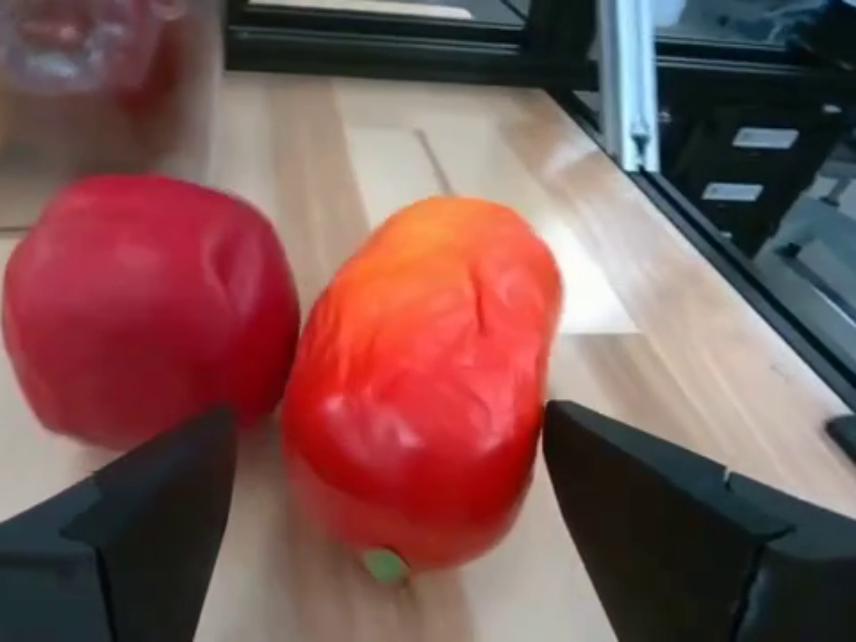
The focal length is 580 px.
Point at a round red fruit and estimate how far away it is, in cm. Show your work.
Pixel: (148, 305)
Edges: (2, 312), (298, 312)
Span in the image = 298 − 2 = 296 px
Actual span ≈ 6.2 cm
Distance from the camera = focal length × actual span ÷ span in the image = 580 × 6.2 ÷ 296 = 12.1 cm
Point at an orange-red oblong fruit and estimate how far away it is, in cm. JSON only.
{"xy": [423, 386], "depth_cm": 10.3}
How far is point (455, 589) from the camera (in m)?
0.128
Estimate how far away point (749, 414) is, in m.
0.178
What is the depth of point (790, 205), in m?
0.455
